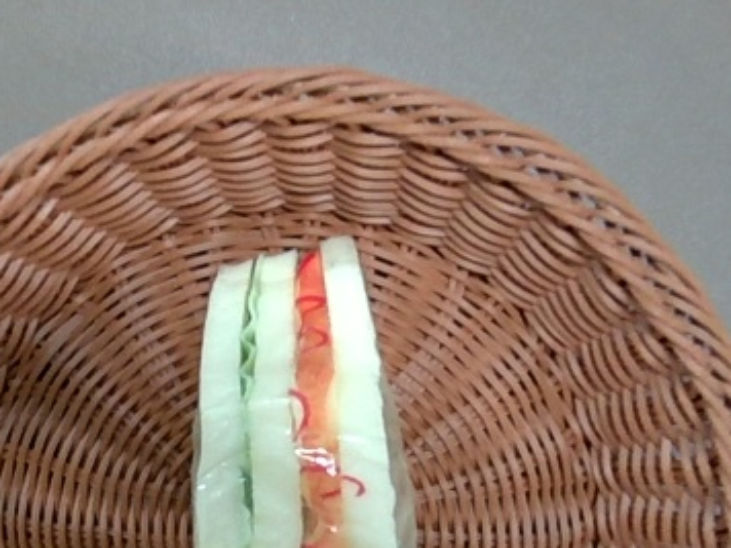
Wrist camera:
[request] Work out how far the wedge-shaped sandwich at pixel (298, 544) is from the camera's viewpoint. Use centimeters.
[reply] 16.8
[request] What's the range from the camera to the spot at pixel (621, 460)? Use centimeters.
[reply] 26.8
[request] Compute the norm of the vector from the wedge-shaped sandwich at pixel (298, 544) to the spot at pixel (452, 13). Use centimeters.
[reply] 19.7
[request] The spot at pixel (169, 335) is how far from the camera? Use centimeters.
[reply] 27.1
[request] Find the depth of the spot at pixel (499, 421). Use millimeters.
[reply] 275
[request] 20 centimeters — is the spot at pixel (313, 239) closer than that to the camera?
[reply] nope
